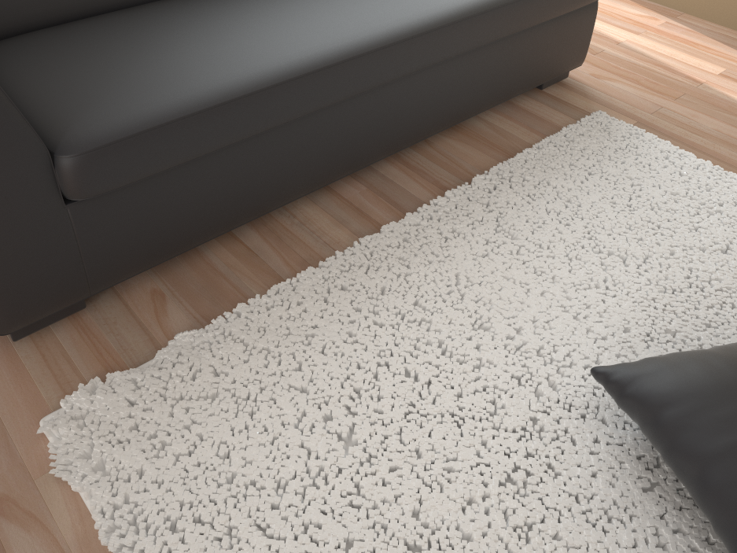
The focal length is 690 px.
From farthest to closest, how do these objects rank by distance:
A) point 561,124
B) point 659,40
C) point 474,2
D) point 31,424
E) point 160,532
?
point 659,40 > point 561,124 > point 474,2 > point 31,424 > point 160,532

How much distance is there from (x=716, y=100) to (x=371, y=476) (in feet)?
6.79

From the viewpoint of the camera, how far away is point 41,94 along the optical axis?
58.8 inches

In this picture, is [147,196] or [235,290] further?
[235,290]

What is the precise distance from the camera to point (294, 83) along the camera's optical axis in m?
1.64

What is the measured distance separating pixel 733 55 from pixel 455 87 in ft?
5.01

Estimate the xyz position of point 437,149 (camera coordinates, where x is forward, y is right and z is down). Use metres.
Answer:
(2.25, 0.23, -0.42)

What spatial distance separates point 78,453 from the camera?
138 centimetres

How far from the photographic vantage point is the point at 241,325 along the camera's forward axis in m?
1.62

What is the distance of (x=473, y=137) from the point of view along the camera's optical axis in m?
2.31

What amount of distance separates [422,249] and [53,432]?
95 centimetres

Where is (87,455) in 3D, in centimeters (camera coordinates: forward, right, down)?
(139, -54, 34)

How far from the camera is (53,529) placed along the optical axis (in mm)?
1302

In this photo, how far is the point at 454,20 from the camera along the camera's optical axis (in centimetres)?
192

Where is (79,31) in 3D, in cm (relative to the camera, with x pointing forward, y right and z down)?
(172, -75, -63)

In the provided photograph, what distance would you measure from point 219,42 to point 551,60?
4.23ft

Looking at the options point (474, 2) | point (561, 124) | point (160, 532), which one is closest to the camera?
point (160, 532)

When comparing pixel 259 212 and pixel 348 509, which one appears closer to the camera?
pixel 348 509

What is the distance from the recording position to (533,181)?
2.08 meters

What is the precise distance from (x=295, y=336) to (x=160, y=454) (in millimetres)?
382

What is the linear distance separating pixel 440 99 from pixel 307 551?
53.9 inches

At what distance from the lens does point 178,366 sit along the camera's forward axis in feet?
5.01
